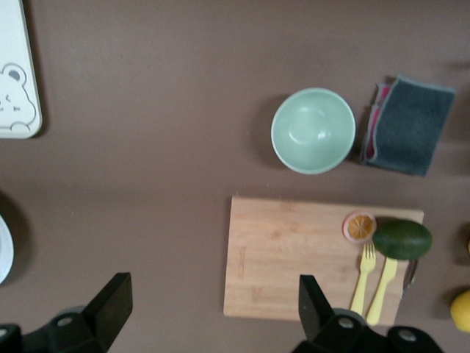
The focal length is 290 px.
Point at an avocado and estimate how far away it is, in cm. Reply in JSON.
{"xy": [402, 239], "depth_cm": 43.3}
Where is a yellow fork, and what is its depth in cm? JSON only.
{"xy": [368, 261], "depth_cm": 49.6}
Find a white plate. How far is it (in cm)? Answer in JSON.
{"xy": [5, 237], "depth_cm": 48.4}
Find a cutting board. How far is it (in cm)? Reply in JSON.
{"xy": [281, 240], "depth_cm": 49.7}
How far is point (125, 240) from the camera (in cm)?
51.5
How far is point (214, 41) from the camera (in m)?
0.426
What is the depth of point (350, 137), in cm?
41.0
